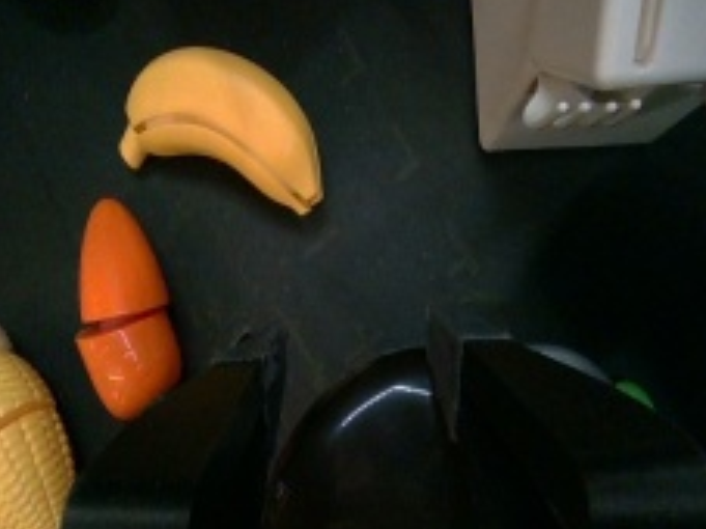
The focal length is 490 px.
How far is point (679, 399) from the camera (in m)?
0.190
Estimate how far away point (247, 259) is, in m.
0.210
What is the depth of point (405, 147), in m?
0.209
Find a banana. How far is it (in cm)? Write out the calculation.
Location: (219, 104)
Edges: (129, 95), (314, 146)
Size in the image = sqrt((314 - 129)^2 + (146 - 95)^2) = 192 px
Physical size: about 8.0 cm
Distance = focal length * physical size / size in the image = 490 * 8.0 / 192 = 20.4 cm
